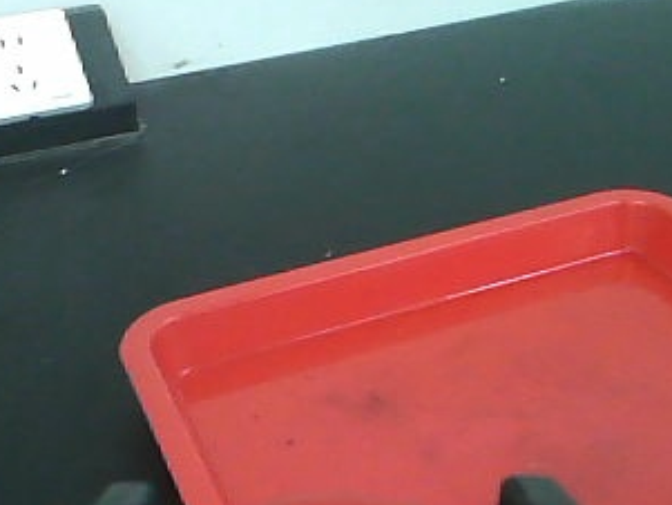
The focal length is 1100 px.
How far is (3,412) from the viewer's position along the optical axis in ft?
1.798

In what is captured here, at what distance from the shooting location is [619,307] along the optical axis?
60.2cm

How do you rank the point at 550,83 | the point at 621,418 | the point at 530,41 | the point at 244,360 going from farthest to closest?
the point at 530,41 → the point at 550,83 → the point at 244,360 → the point at 621,418

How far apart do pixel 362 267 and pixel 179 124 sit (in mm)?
288

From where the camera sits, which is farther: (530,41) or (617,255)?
(530,41)

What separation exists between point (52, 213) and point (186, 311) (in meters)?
0.201

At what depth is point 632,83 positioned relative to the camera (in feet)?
2.807

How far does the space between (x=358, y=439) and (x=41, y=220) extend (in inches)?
11.75

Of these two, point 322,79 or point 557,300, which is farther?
point 322,79

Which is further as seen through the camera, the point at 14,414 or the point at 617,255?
the point at 617,255

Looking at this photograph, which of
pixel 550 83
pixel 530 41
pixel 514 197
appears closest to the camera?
pixel 514 197

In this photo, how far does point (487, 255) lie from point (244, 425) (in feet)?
0.573

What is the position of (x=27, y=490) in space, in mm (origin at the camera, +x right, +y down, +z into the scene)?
(-140, 108, 500)

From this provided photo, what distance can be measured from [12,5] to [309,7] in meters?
0.238

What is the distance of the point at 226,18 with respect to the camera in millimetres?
899

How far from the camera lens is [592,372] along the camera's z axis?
55.3 cm

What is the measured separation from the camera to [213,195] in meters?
0.732

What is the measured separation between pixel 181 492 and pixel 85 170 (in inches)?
14.54

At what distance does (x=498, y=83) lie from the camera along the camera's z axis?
2.835 feet

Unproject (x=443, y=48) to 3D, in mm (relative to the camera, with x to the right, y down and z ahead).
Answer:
(90, -172, 930)

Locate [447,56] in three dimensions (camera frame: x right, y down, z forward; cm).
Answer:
(9.3, -16.2, 91.6)

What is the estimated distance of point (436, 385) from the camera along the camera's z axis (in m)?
0.548

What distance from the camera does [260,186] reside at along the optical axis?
739 mm
